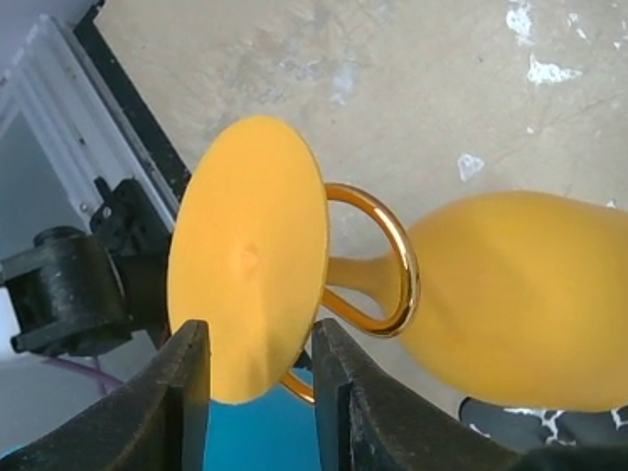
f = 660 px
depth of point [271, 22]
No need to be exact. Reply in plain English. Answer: Depth: 50 centimetres.
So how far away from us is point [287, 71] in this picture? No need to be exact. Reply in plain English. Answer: Point [287, 71] sits about 50 centimetres away.
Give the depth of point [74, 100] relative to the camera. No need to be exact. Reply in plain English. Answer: That's 62 centimetres.
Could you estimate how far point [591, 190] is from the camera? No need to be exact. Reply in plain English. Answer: It's roughly 40 centimetres from the lens.
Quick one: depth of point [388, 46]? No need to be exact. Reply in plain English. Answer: I'd say 46 centimetres.
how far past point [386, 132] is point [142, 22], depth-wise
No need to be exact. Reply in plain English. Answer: By about 11 centimetres.
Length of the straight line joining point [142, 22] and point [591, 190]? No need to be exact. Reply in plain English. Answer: Roughly 39 centimetres in a straight line.
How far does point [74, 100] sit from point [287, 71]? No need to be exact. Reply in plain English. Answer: I get 24 centimetres.
